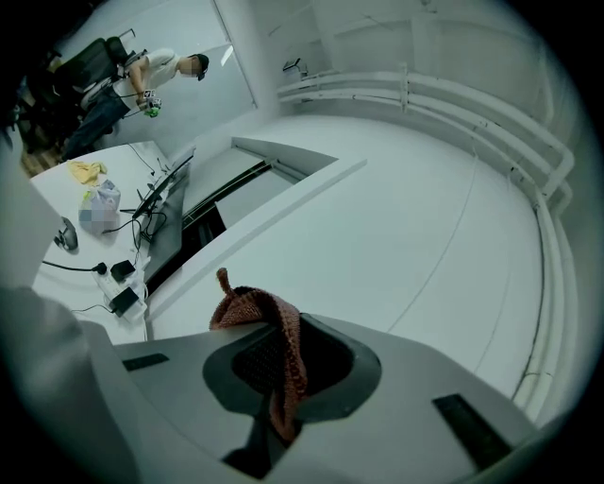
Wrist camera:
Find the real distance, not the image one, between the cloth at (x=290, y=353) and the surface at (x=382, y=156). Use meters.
0.900 m
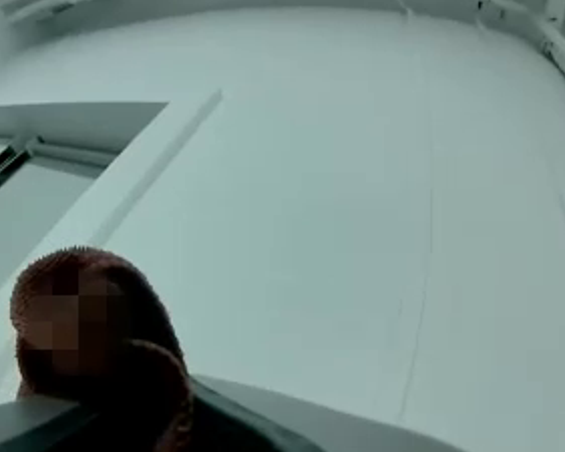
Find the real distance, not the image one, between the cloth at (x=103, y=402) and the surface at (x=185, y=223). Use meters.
0.407 m
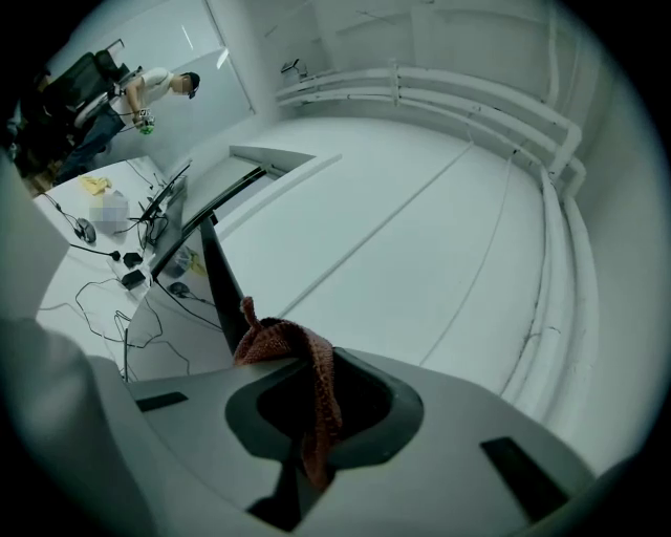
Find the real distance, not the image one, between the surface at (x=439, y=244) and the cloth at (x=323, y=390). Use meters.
0.477 m
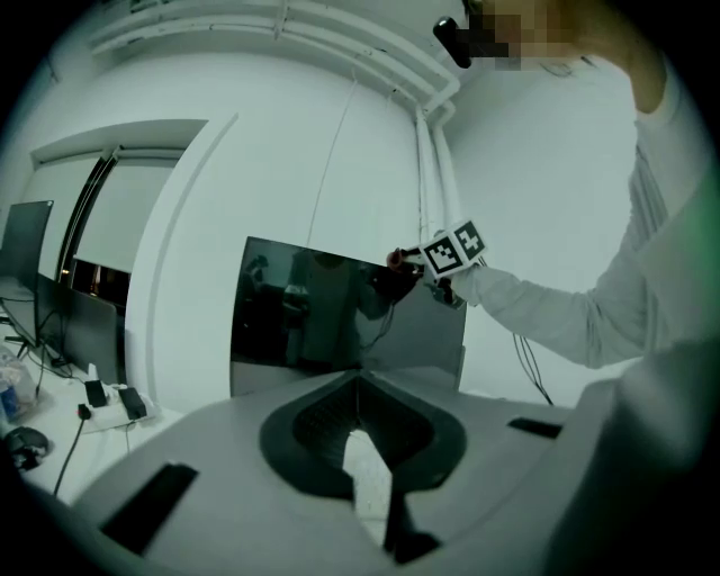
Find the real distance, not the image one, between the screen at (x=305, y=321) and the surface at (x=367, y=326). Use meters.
0.129 m
